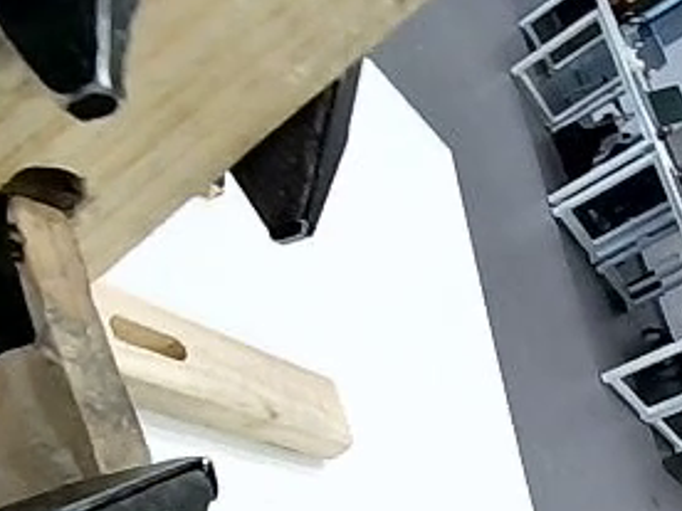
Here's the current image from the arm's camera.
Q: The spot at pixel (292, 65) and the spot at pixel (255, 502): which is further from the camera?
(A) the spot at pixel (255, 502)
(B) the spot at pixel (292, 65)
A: (A)
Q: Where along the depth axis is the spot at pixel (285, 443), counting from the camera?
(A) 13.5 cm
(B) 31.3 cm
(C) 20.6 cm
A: (B)
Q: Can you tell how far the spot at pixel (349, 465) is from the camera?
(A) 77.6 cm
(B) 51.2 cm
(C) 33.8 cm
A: (C)
